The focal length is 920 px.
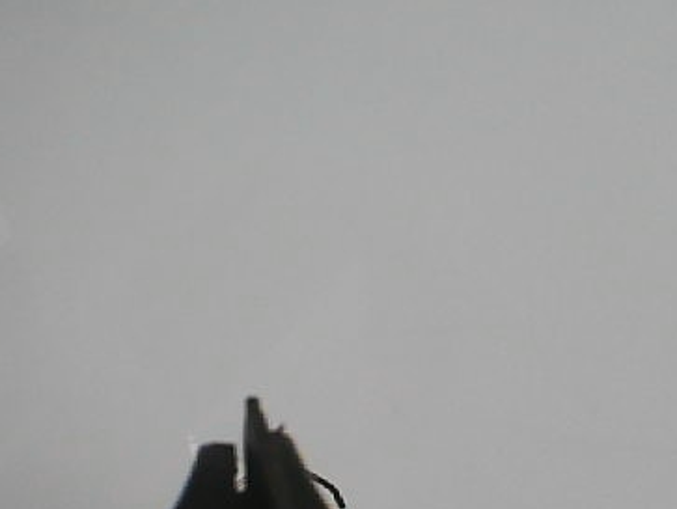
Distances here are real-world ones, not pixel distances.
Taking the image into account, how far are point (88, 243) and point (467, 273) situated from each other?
26.5 cm

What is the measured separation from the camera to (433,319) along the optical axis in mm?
481

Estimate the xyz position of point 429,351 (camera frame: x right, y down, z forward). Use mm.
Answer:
(46, 49, 475)

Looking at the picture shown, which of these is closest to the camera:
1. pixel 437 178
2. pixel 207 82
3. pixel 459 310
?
pixel 459 310

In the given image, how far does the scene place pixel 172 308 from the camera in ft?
1.825

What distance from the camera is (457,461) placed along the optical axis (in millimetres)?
445

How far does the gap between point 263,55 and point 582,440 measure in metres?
0.323

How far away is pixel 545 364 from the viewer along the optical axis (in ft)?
1.472

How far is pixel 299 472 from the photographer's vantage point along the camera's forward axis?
10.0 cm

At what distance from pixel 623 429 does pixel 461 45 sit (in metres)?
0.239

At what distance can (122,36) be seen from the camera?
0.674m

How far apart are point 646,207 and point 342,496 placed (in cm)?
20.3

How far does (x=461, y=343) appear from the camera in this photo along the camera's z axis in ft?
1.540

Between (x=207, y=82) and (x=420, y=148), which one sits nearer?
(x=420, y=148)

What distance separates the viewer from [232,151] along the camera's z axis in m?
0.587

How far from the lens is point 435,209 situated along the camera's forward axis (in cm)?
50.8

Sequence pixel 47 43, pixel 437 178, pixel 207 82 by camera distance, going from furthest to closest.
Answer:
pixel 47 43 > pixel 207 82 > pixel 437 178

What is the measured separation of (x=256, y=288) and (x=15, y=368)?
180 millimetres

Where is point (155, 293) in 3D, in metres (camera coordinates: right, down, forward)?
(-0.114, 0.025, 0.567)

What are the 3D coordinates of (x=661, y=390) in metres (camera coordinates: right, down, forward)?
(0.140, 0.060, 0.424)

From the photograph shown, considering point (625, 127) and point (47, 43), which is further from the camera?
point (47, 43)

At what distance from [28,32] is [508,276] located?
0.458 m
